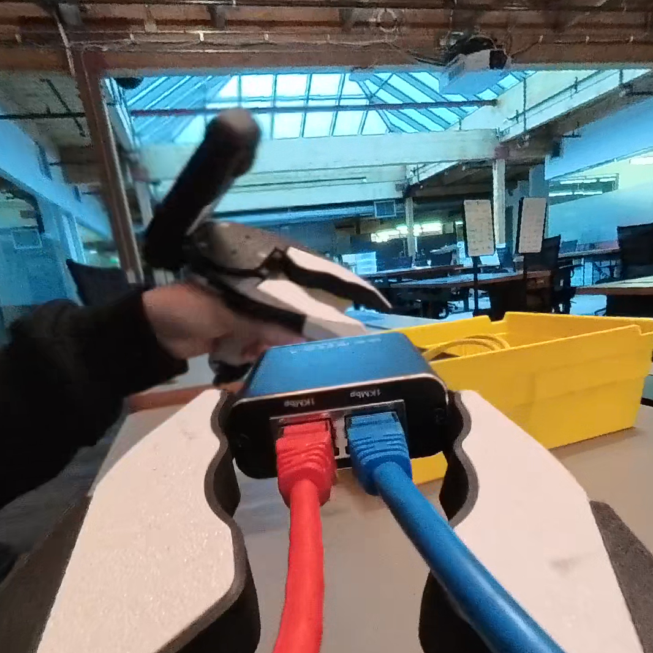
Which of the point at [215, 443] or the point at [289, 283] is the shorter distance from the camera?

point at [215, 443]

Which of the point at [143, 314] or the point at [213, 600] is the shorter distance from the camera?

point at [213, 600]

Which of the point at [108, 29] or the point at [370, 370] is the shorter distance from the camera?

point at [370, 370]

